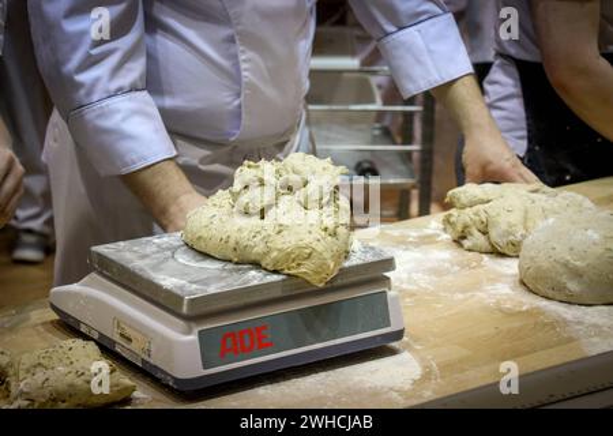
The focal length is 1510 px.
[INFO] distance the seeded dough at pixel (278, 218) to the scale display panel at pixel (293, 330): 0.18 metres.
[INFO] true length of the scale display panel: 0.24 metres.
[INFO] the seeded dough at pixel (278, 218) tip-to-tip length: 0.21 metres.
